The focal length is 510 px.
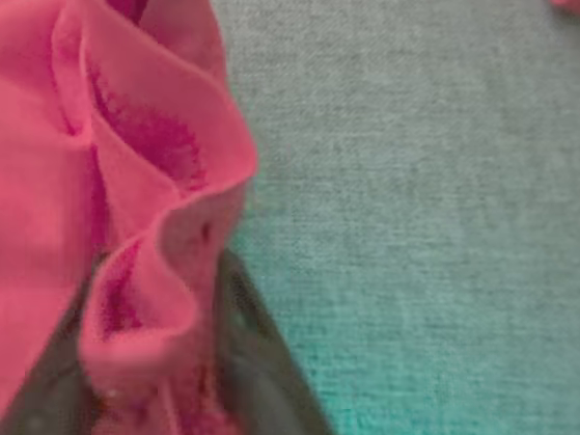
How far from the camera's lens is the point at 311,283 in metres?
0.104

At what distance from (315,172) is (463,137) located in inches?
1.24

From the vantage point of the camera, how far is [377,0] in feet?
0.413

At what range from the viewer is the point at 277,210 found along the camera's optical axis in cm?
10.7

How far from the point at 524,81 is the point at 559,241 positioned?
3.5cm

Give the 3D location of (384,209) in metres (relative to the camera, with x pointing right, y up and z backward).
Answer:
(0.018, 0.002, -0.111)

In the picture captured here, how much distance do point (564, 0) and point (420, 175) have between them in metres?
0.051

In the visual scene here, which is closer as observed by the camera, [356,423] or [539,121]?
[356,423]

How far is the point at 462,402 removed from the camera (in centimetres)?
10.3

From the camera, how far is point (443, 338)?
0.346 feet

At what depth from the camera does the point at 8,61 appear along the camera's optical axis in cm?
9.5

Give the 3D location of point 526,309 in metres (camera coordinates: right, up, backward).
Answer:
(0.043, -0.018, -0.109)

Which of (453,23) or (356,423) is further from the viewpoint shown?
(453,23)

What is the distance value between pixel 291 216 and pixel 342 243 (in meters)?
0.011

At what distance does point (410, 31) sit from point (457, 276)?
55 mm

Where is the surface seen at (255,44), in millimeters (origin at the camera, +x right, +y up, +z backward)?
(-8, 39, -118)

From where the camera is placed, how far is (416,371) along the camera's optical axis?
0.103 metres

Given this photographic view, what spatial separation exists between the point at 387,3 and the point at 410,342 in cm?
7.6

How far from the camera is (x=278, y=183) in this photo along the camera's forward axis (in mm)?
109

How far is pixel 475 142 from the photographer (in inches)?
4.64
